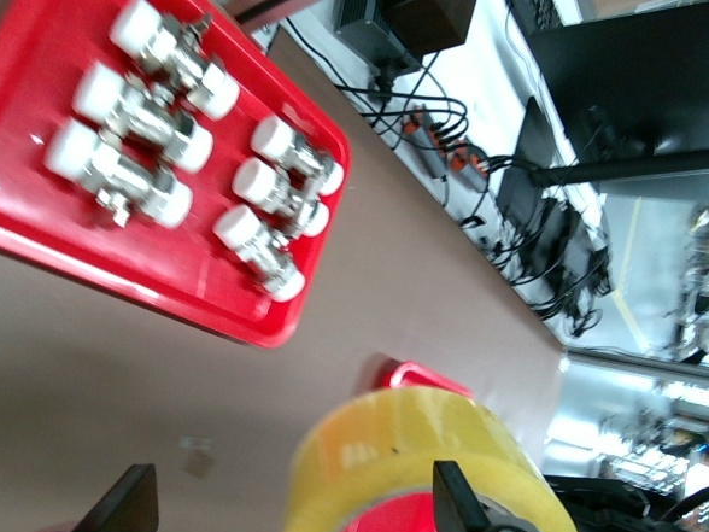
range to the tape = 23.2 cm
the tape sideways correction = right: 3.3 cm
